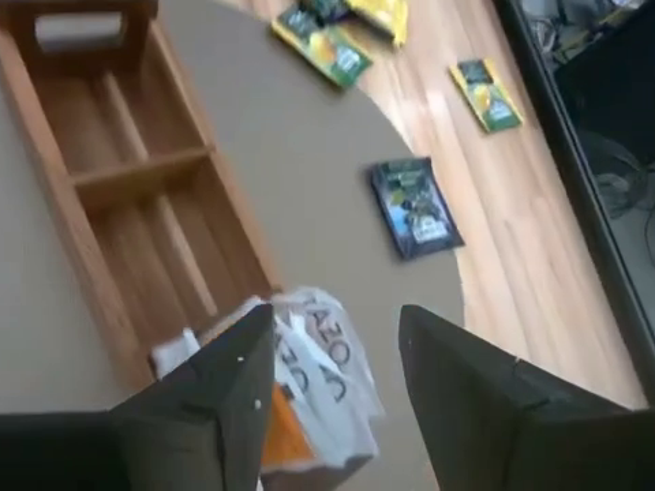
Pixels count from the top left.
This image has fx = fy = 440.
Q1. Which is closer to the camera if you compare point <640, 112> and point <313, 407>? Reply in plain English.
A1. Going with point <313, 407>.

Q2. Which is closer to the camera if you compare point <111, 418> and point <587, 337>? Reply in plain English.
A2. Going with point <111, 418>.

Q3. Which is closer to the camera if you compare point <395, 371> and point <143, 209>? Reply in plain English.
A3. Going with point <143, 209>.

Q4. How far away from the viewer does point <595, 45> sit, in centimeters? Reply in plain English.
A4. About 203.8 centimeters from the camera.

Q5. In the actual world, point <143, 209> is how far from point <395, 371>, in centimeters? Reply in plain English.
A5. Roughly 18.1 centimeters in a straight line.

